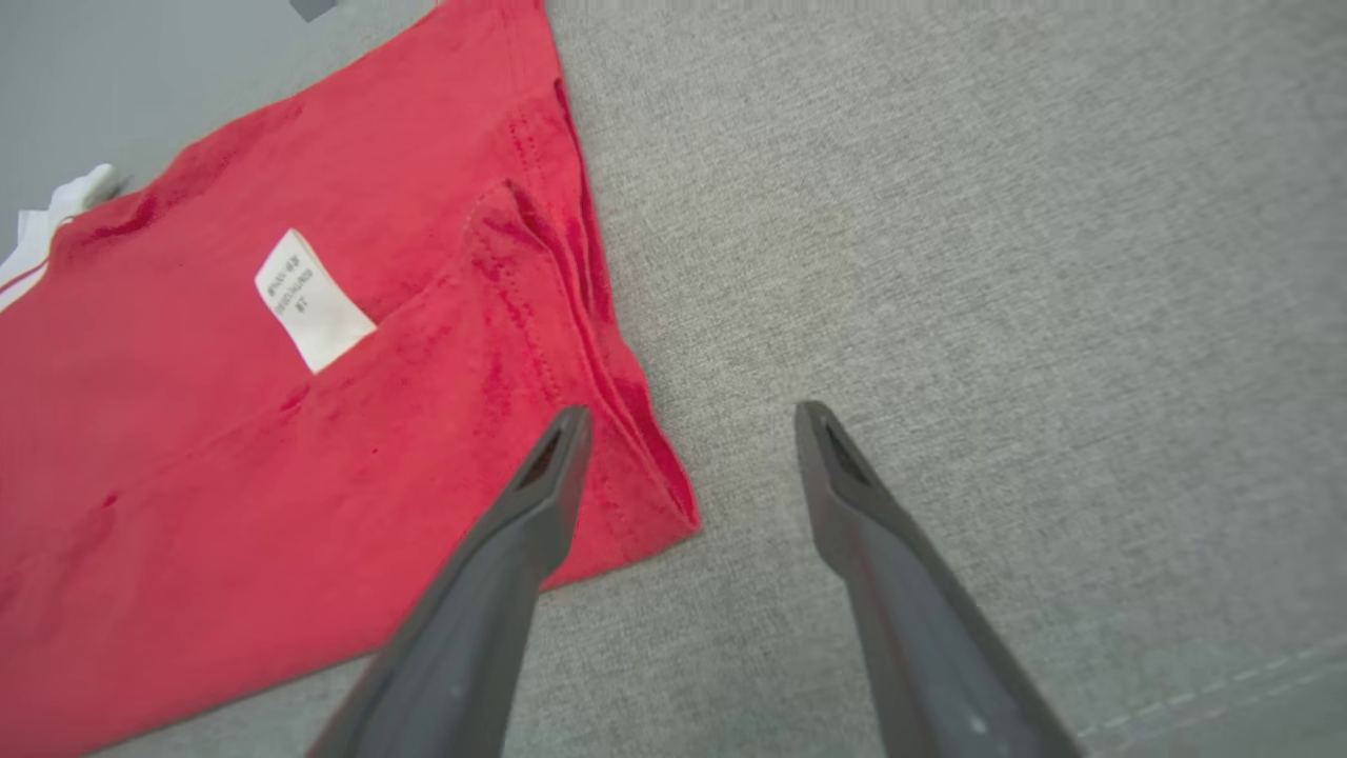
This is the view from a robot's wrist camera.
Query: Set the gripper width for the white care label at pixel (316, 312): how wide is it?
Result: About 32 millimetres, judging by the image.
Query: Depth estimate for the white care label at pixel (316, 312), please.
Result: That's 142 millimetres.
